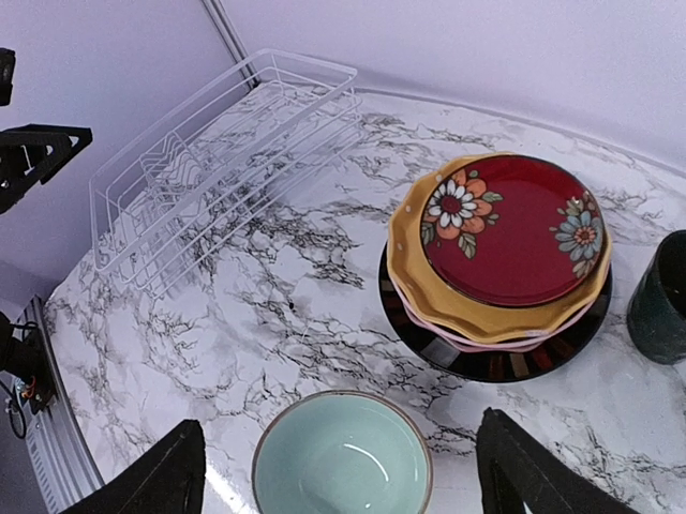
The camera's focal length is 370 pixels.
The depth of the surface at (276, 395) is 33.9 centimeters.
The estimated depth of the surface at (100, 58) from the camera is 57.4 centimeters.
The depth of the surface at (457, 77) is 49.3 centimeters.
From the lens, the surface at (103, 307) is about 51.3 centimeters away.
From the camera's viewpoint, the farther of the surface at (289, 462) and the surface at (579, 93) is the surface at (579, 93).
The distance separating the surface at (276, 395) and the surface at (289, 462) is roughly 9.8 centimeters.
